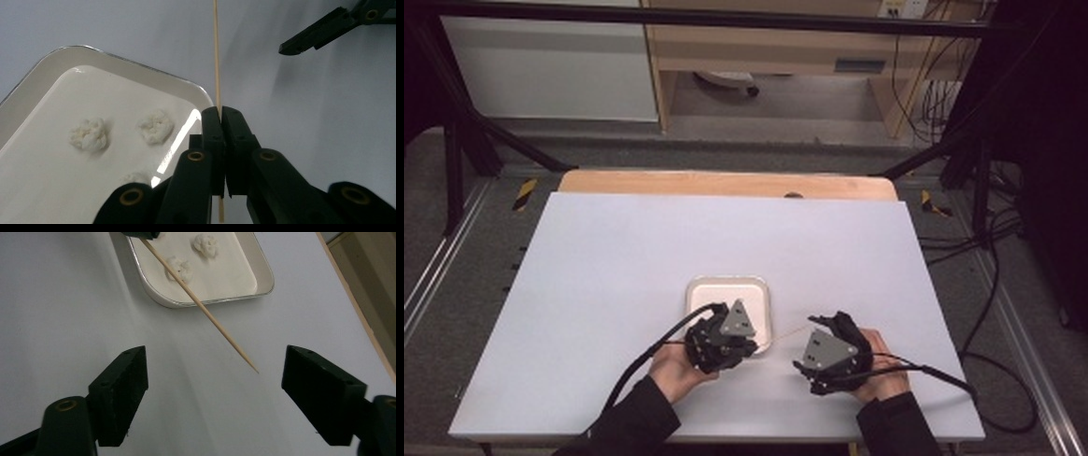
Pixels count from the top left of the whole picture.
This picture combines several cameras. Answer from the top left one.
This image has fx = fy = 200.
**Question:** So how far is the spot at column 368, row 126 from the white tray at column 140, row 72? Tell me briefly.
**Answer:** Best guess: 17.6cm.

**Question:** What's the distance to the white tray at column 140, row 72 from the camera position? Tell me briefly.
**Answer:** It's about 15.9cm away.

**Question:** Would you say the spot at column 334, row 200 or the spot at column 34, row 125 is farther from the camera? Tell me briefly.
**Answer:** The spot at column 34, row 125 is deeper.

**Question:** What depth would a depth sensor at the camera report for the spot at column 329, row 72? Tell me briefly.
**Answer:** Its depth is about 16.8cm.

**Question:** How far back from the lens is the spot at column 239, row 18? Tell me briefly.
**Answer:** 19.6cm from the camera.

